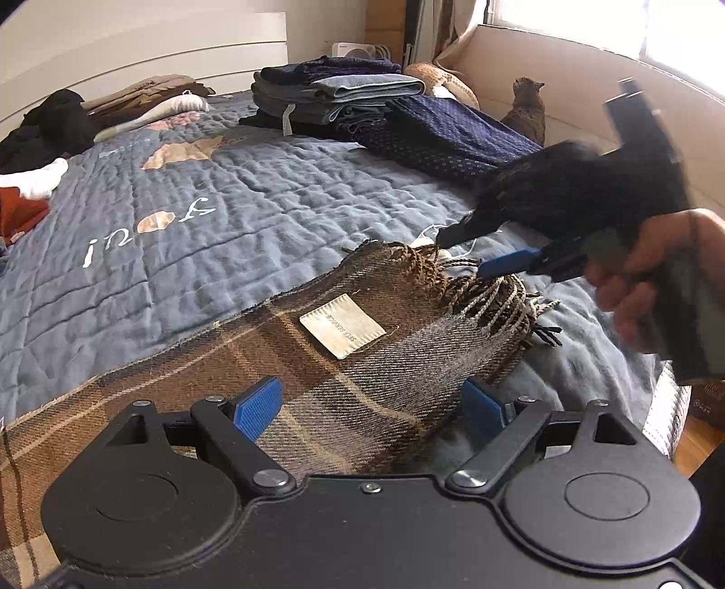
(1) what depth is the navy dotted garment at pixel (453, 136) at
Solution: The distance from the camera to the navy dotted garment at pixel (453, 136) is 0.502 m.
(2) How far would I have to move to get from the navy dotted garment at pixel (453, 136) to the grey-blue quilt at pixel (204, 218) in a straight line?
Solution: Between the navy dotted garment at pixel (453, 136) and the grey-blue quilt at pixel (204, 218), the distance is 0.402 m.
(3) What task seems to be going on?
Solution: Someone seems to be folding or tidying fabric items on a bed using hand-held grippers.
(4) How far from the cat at pixel (528, 111) is the pale sewn label at pixel (342, 325)?
Solution: Going straight from the pale sewn label at pixel (342, 325) to the cat at pixel (528, 111) covers 1.304 m.
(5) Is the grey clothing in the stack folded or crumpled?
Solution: Folded
(6) What's the range from the camera to the pale sewn label at pixel (342, 325)?
Solution: The distance from the camera to the pale sewn label at pixel (342, 325) is 0.242 m.
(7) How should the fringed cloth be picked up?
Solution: Pinch the woven fabric near a corner rather than the loose tassels, so they don't snag.
